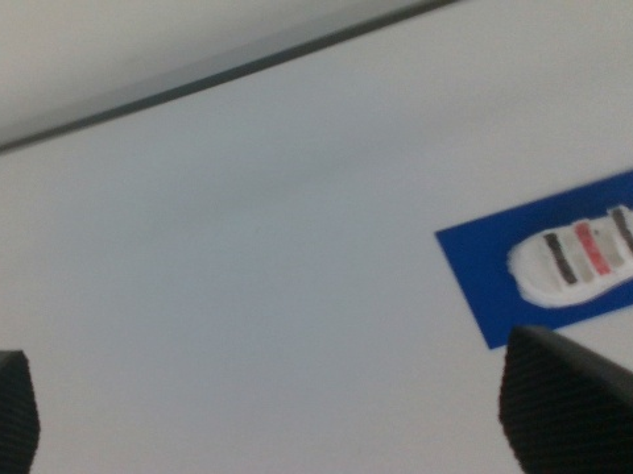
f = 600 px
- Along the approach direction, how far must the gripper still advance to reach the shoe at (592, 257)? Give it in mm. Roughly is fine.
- 290 millimeters.
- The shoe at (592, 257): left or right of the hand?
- Right.
